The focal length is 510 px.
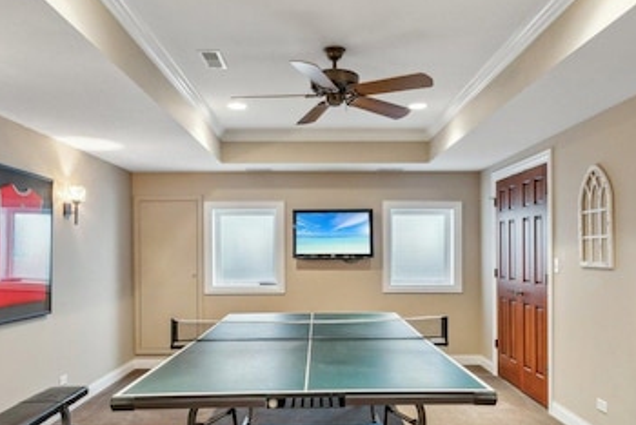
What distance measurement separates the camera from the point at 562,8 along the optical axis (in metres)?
2.70

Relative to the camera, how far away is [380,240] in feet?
20.7

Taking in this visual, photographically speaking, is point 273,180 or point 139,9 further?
point 273,180

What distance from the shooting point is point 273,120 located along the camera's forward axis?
17.3 feet

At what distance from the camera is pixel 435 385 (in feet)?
7.27

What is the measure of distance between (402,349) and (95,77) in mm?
2372

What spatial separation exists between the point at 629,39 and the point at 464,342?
4.54 m

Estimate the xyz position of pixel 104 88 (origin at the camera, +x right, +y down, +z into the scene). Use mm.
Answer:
(-1267, -729, 3135)

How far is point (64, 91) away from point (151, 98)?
0.50m

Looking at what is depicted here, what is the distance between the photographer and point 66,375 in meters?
4.55

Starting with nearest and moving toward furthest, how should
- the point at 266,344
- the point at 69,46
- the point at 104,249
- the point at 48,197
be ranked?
the point at 69,46, the point at 266,344, the point at 48,197, the point at 104,249

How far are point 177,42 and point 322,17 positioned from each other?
3.26 ft

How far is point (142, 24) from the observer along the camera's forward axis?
3047mm

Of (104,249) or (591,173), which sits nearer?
(591,173)

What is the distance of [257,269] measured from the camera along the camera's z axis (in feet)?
20.9

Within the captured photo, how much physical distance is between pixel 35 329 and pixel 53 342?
0.32 meters

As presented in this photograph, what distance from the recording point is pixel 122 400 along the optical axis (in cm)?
208

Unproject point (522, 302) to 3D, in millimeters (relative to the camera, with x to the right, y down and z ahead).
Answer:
(2087, 929, 5074)

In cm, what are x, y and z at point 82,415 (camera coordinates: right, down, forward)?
(-211, 183, 451)

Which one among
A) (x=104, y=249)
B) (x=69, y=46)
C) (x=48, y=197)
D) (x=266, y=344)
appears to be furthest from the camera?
(x=104, y=249)

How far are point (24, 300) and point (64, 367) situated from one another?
0.95 m

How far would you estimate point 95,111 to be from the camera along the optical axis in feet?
12.0

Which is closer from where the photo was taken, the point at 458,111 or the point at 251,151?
the point at 458,111
